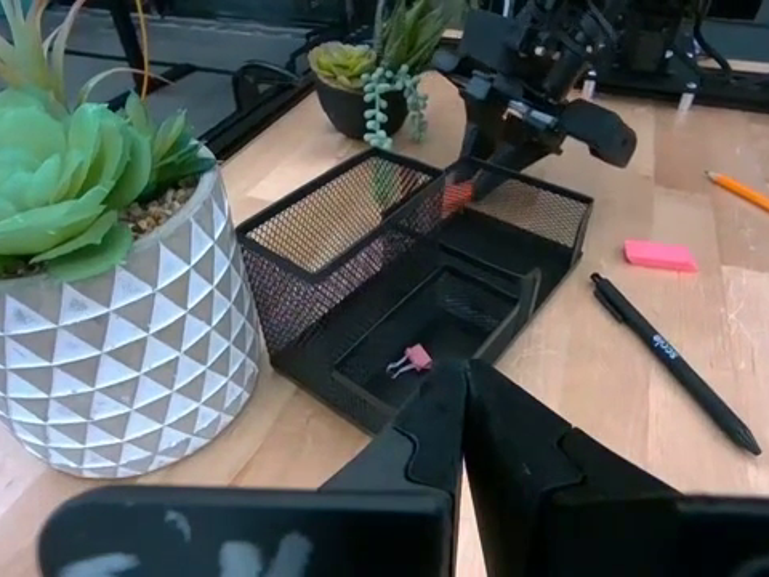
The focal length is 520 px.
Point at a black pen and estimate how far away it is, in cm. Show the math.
Location: (620, 306)
Edges: (591, 277), (758, 452)
Apparent span = sqrt((758 - 591)**2 + (452 - 277)**2) = 242 px
Actual span ~ 14.0 cm
Distance = focal length * actual span / apparent span = 520 * 14.0 / 242 = 30.1 cm
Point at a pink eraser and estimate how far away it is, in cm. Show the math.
Location: (652, 255)
Edges: (623, 250), (694, 260)
Apparent span = sqrt((694 - 623)**2 + (260 - 250)**2) = 72 px
Actual span ~ 5.0 cm
Distance = focal length * actual span / apparent span = 520 * 5.0 / 72 = 36.1 cm
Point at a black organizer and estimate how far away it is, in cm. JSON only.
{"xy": [442, 273], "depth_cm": 31.4}
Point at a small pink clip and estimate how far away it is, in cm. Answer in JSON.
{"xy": [417, 361], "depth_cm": 29.7}
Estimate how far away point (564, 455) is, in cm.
6.4
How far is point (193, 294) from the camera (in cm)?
21.3
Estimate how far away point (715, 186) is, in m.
0.451
